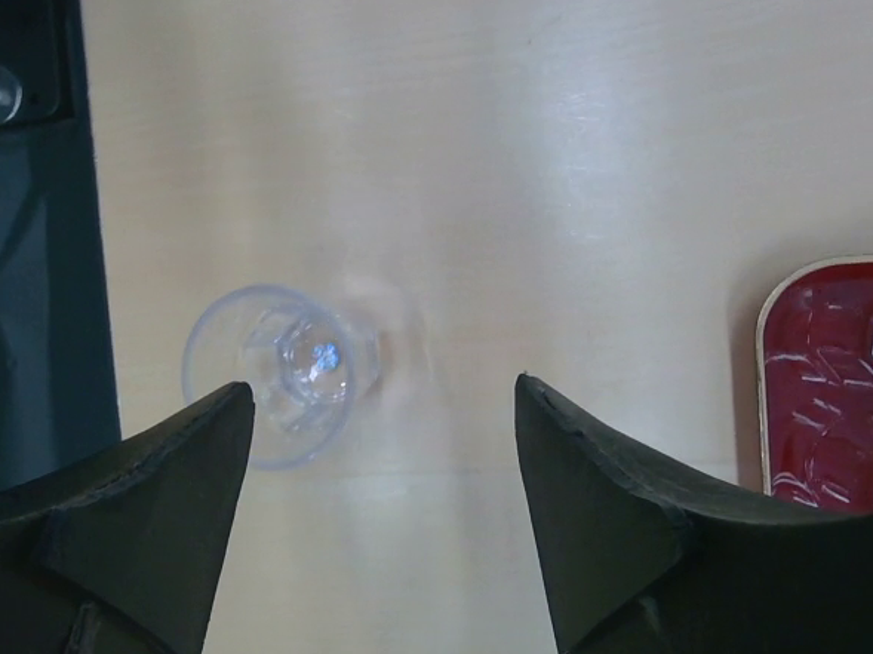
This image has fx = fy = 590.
[request] The gripper needs to line up with the dark red tray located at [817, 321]; what side-to-side move does that take? I need it in inches.
[reply] 6.5 inches right.
[request] how far forward along the tool axis is the dark red tray relative to the finger tips
I need it in inches.
[reply] 2.4 inches.
